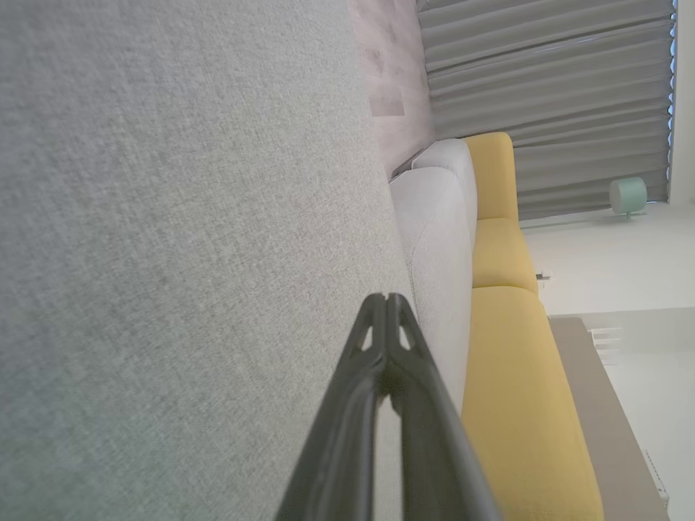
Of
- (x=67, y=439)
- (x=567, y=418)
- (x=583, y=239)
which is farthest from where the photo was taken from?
(x=583, y=239)

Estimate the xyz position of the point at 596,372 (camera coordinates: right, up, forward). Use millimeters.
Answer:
(1075, -484, 1393)

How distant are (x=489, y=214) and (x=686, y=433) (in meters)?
1.872

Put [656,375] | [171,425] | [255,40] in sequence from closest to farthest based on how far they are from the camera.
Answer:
1. [171,425]
2. [255,40]
3. [656,375]

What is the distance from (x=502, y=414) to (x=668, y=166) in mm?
3454

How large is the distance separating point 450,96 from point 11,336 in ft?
12.516

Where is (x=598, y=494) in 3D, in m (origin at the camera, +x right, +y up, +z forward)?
(0.586, -0.551, 0.729)

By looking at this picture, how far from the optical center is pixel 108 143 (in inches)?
4.85

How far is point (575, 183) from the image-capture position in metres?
3.247

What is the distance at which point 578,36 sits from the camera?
2.845 metres

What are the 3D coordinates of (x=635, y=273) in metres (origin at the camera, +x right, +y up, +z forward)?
(1.802, -0.075, 2.014)

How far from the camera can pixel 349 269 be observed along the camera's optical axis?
0.874ft

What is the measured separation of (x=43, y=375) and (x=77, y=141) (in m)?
0.070

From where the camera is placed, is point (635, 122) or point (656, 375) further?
point (635, 122)

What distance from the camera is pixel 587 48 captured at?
2.851 m

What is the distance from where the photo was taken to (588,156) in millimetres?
3127

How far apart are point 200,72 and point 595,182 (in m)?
3.952

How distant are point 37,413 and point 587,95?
3.941 metres

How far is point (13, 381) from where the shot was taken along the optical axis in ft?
0.315

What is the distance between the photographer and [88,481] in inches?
4.22

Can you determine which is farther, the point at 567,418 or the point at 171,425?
the point at 567,418

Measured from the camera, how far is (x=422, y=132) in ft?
9.127

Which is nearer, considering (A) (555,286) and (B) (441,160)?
(B) (441,160)
